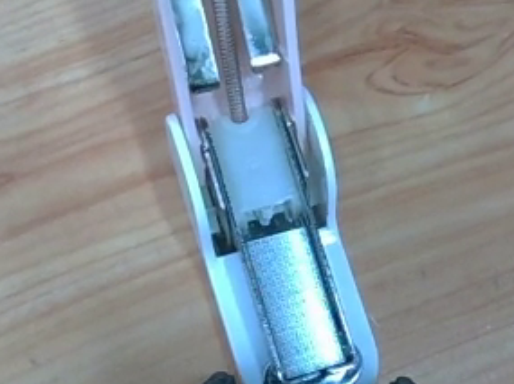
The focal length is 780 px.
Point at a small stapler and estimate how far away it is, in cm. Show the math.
Pixel: (253, 163)
Endpoints: (173, 153), (323, 125)
Apparent size = √((323 - 173)² + (153 - 125)²) = 153 px
Physical size ≈ 2.8 cm
Distance = focal length · physical size / apparent size = 780 · 2.8 / 153 = 14.3 cm
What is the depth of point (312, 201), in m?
0.148
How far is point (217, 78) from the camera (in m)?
0.139
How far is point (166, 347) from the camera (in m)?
0.157
